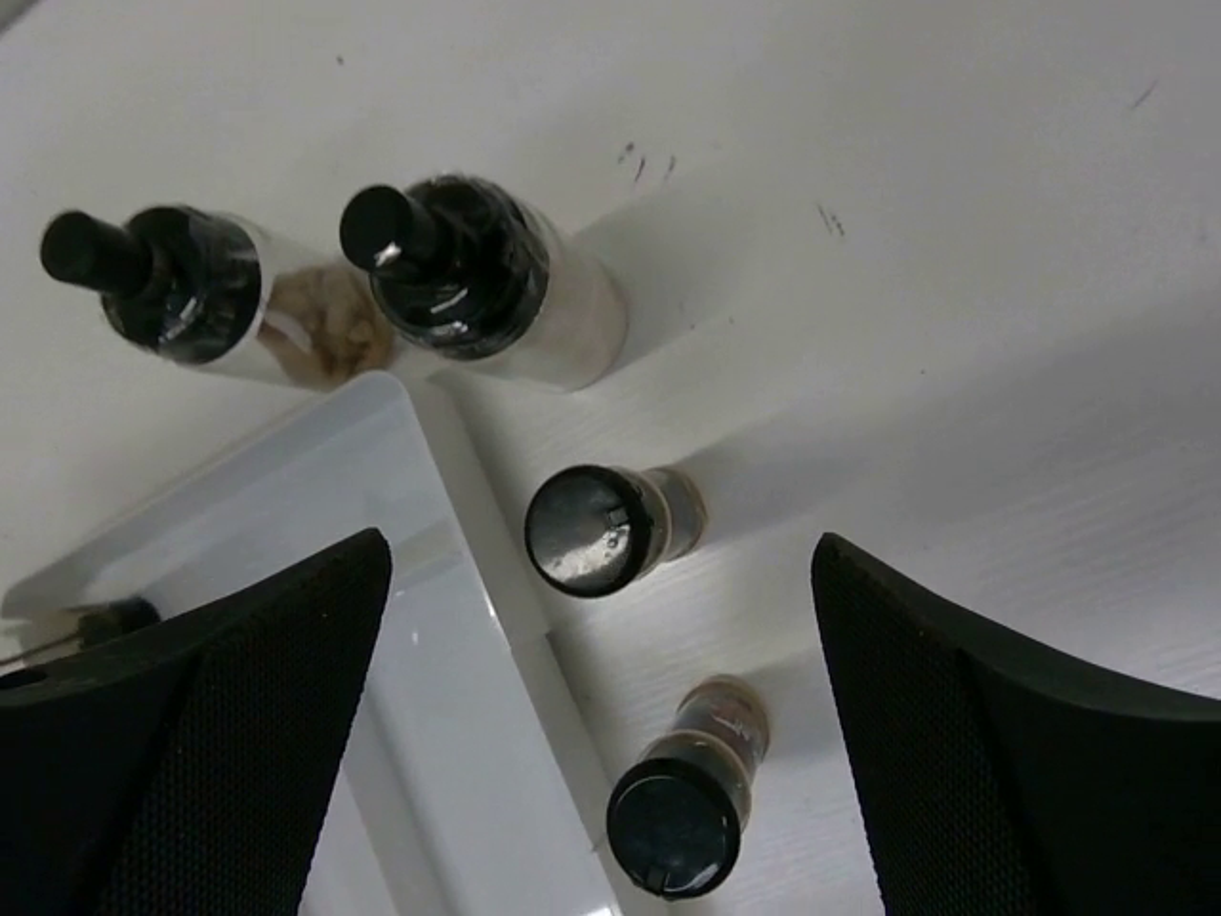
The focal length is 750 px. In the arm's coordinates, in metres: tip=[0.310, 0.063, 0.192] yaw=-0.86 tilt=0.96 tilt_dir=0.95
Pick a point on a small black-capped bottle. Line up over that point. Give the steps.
Small black-capped bottle: at (472, 271)
Spot straight below the gripper: (751, 516)
Error right in the picture ≈ -0.063 m
Error up in the picture ≈ 0.078 m
Picture right, in the arm's axes = (cos(yaw), sin(yaw)) = (cos(-0.86), sin(-0.86)) = (0.652, -0.758)
Picture up, in the arm's axes = (-sin(yaw), cos(yaw)) = (0.758, 0.652)
Move = error right × picture right + error up × picture up = -0.063 × (0.652, -0.758) + 0.078 × (0.758, 0.652) = (0.018, 0.099) m
Goal = tip + move = (0.310, 0.063) + (0.018, 0.099) = (0.328, 0.162) m
Distance to move = √(0.018² + 0.099²) = 0.101 m
Lined up before moving (within 0.02 m)? 0.101 ≥ 0.02, so no
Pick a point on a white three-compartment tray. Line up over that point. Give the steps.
White three-compartment tray: at (468, 800)
Spot straight below the gripper: (751, 516)
Error right in the picture ≈ -0.130 m
Error up in the picture ≈ -0.133 m
Picture right, in the arm's axes = (cos(yaw), sin(yaw)) = (cos(-0.86), sin(-0.86)) = (0.652, -0.758)
Picture up, in the arm's axes = (-sin(yaw), cos(yaw)) = (0.758, 0.652)
Move = error right × picture right + error up × picture up = -0.130 × (0.652, -0.758) + (-0.133) × (0.758, 0.652) = (-0.186, 0.012) m
Goal = tip + move = (0.310, 0.063) + (-0.186, 0.012) = (0.124, 0.075) m
Distance to move = √((-0.186)² + 0.012²) = 0.186 m
Lined up before moving (within 0.02 m)? 0.186 ≥ 0.02, so no
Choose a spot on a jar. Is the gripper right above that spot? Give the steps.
Jar: at (603, 525)
Spot straight below the gripper: (751, 516)
Error right in the picture ≈ -0.026 m
Error up in the picture ≈ 0.001 m
Picture right, in the arm's axes = (cos(yaw), sin(yaw)) = (cos(-0.86), sin(-0.86)) = (0.652, -0.758)
Picture up, in the arm's axes = (-sin(yaw), cos(yaw)) = (0.758, 0.652)
Move = error right × picture right + error up × picture up = -0.026 × (0.652, -0.758) + 0.001 × (0.758, 0.652) = (-0.016, 0.020) m
Goal = tip + move = (0.310, 0.063) + (-0.016, 0.020) = (0.294, 0.083) m
Distance to move = √((-0.016)² + 0.020²) = 0.026 m
Lined up (within 0.02 m)? 0.026 ≥ 0.02, so no
